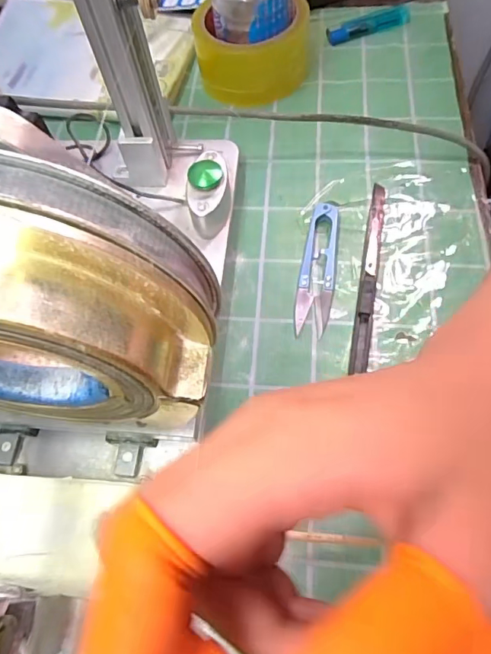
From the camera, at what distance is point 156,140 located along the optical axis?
1.053 ft

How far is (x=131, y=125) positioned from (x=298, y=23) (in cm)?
18.0

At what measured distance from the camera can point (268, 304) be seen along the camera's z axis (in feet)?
1.065

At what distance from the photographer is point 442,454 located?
11.2cm

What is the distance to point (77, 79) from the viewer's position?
43.6 centimetres

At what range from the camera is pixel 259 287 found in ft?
1.091

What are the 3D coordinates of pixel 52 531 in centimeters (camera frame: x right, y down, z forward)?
(-10.5, 11.1, 25.4)

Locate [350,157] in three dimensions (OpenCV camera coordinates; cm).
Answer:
(8.4, -13.6, 37.8)

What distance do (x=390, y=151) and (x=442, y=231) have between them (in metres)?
0.086

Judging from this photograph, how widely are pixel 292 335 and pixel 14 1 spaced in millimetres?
454

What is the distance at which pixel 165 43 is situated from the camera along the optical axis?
445 millimetres

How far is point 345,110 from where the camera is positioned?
404mm

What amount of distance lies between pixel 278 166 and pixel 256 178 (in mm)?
22

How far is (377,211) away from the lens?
0.349m

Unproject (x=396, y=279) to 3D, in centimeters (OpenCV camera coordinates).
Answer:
(10.4, -3.2, 32.6)

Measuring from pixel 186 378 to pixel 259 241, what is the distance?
21.1cm

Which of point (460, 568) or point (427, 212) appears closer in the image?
point (460, 568)

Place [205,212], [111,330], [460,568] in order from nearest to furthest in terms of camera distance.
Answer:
[460,568] < [111,330] < [205,212]

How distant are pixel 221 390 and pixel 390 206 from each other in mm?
185

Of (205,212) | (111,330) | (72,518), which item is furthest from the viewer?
(205,212)

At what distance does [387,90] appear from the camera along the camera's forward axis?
1.340ft

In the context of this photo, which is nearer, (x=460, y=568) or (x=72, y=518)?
(x=460, y=568)

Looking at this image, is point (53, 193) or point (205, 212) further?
point (205, 212)
